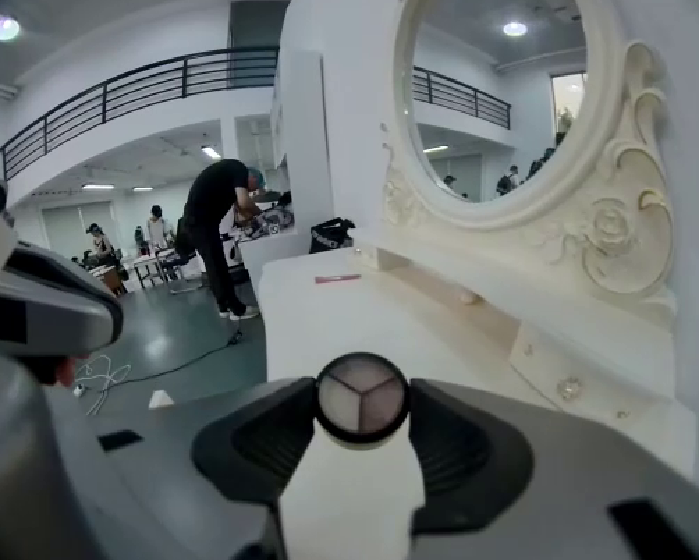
The thin pink makeup stick at pixel (339, 277) and the small round compact at pixel (364, 399) are 45.8 centimeters apart.
The range from the camera to the small round compact at pixel (364, 399) is 9.3 centimeters.
The distance from the camera to the spot at pixel (288, 247) is 130.3 centimeters.
The thin pink makeup stick at pixel (339, 277) has a depth from the camera of 54.6 centimeters.
Checking the spot at pixel (337, 156) against the spot at pixel (213, 151), the one with less depth is the spot at pixel (337, 156).
Along the optical axis, the spot at pixel (266, 116) is offset behind the spot at pixel (553, 277) by 249.0 centimeters.
Between the spot at pixel (291, 393) and the spot at pixel (190, 226), the lens is nearest to the spot at pixel (291, 393).
